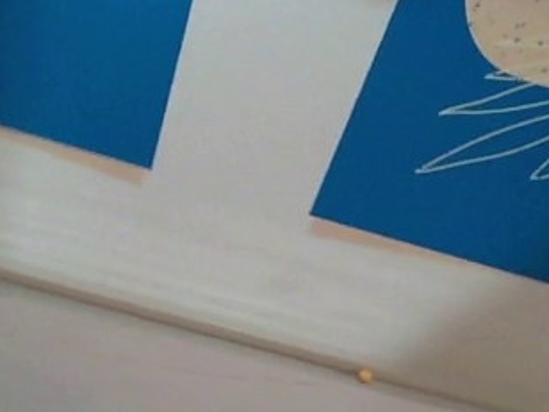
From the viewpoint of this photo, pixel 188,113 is 50 centimetres away.
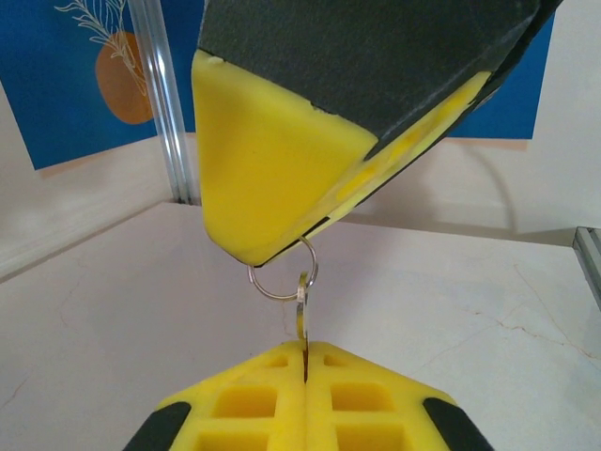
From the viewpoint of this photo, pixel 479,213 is 58 centimetres away.
